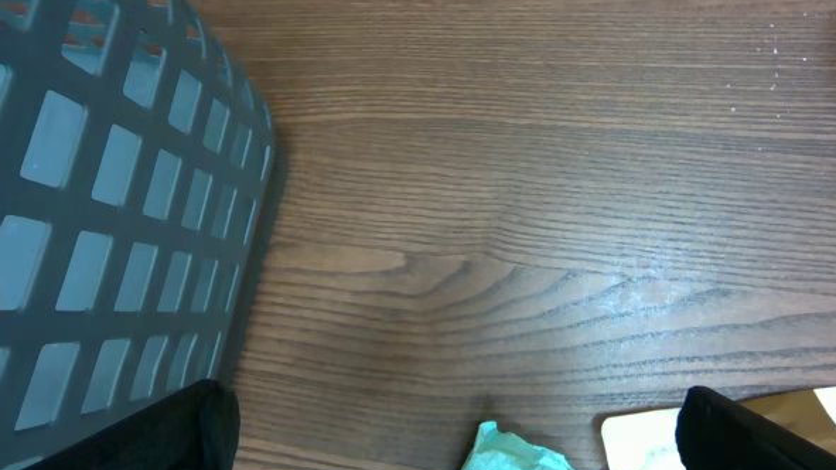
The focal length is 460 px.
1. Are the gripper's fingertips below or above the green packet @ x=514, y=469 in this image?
above
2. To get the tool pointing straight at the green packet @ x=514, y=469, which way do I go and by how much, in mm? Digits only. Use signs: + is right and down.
[31, 133]
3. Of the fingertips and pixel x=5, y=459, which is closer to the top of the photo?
the fingertips
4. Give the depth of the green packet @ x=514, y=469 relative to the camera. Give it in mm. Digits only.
233
